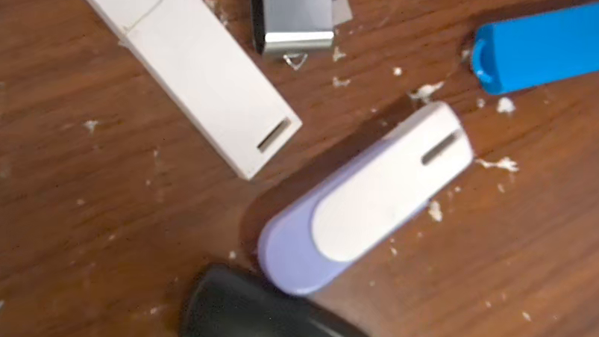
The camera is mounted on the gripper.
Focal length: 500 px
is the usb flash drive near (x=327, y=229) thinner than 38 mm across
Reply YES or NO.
YES
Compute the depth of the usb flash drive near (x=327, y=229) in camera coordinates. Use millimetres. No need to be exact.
Roughly 120 mm
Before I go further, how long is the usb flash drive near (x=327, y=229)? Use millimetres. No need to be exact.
Roughly 63 mm
